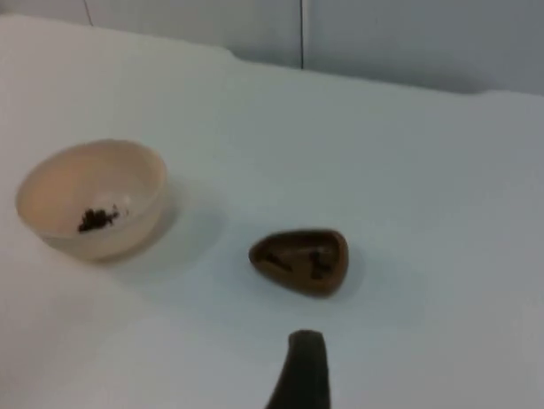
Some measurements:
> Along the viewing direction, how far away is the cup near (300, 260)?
20.7 inches
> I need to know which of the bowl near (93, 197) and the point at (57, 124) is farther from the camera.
the point at (57, 124)
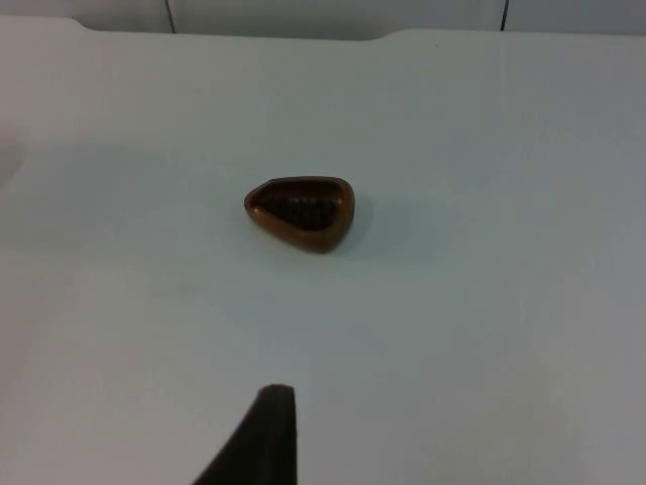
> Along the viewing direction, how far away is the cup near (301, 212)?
20.8 inches
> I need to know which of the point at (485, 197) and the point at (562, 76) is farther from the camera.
the point at (562, 76)
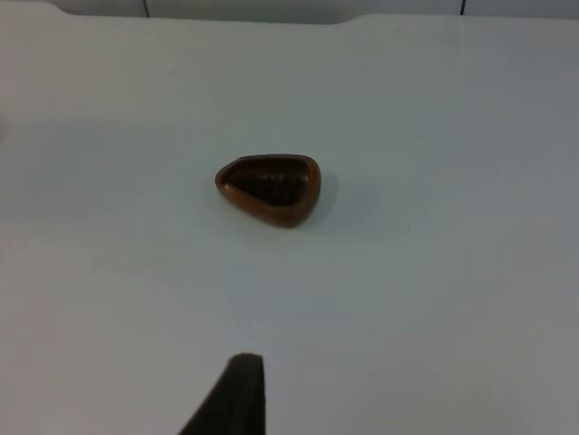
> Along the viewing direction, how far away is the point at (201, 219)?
20.5 inches
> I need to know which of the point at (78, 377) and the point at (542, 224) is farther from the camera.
the point at (542, 224)
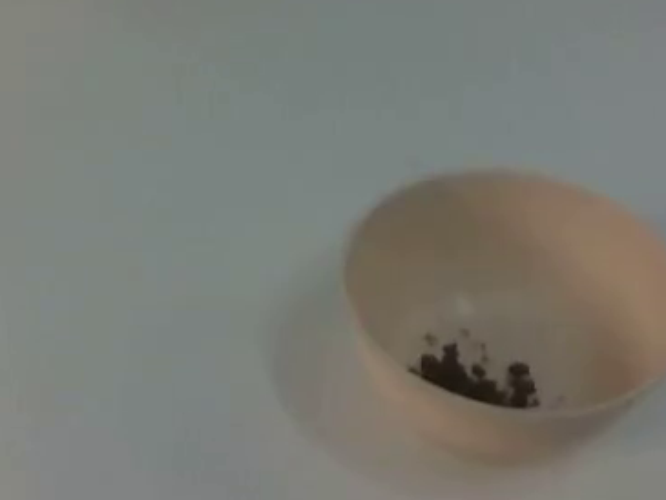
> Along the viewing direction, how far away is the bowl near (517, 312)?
21.2 inches
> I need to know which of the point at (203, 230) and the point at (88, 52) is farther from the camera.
the point at (88, 52)
